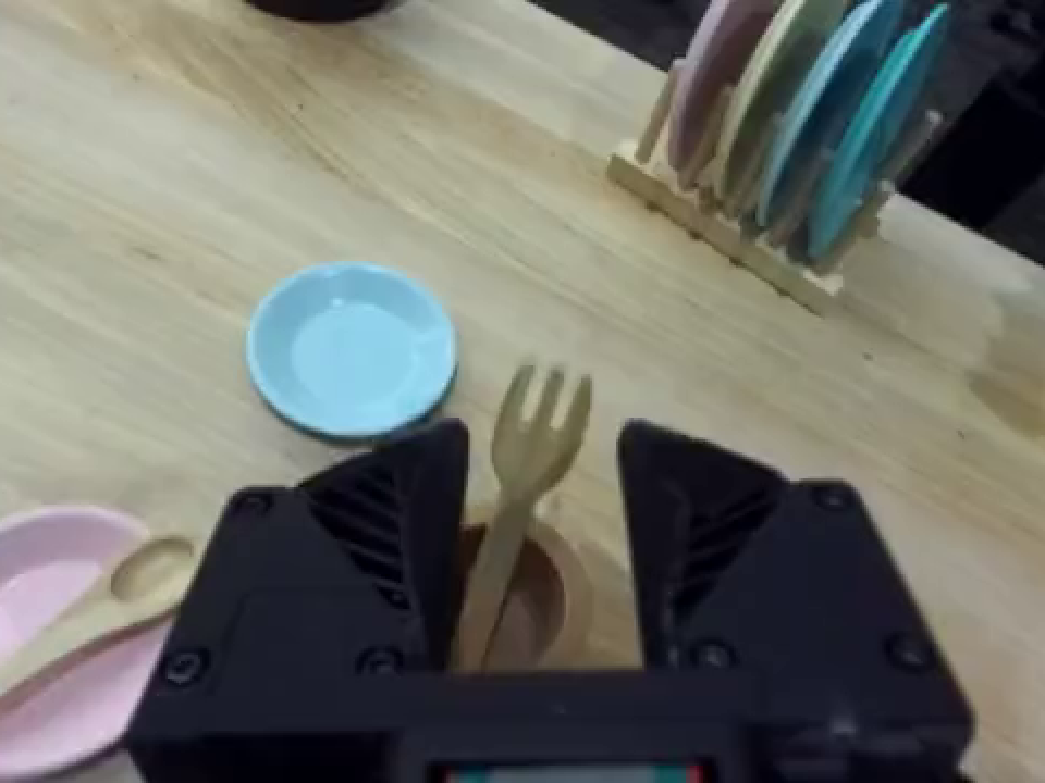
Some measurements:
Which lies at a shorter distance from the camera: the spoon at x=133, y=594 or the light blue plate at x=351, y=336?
the spoon
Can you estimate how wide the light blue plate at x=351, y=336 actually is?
7.8 cm
